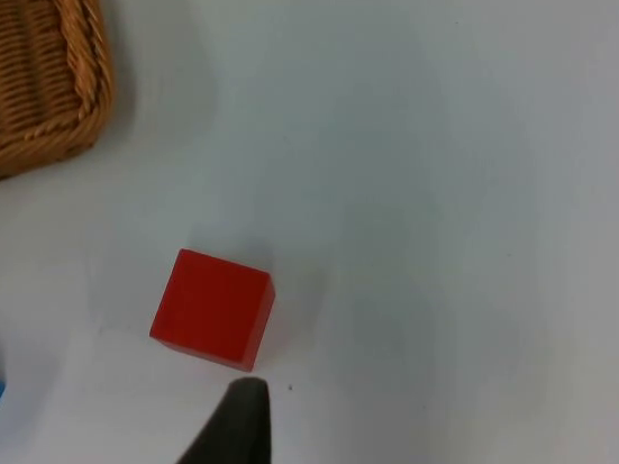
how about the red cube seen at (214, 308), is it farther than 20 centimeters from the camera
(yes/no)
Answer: Yes
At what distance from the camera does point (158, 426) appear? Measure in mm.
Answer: 375 millimeters
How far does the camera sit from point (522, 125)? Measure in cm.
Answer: 43.2 centimeters
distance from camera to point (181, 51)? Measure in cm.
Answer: 45.0 centimeters
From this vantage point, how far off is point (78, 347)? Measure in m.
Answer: 0.389 meters
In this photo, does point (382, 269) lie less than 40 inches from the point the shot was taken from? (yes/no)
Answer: Yes
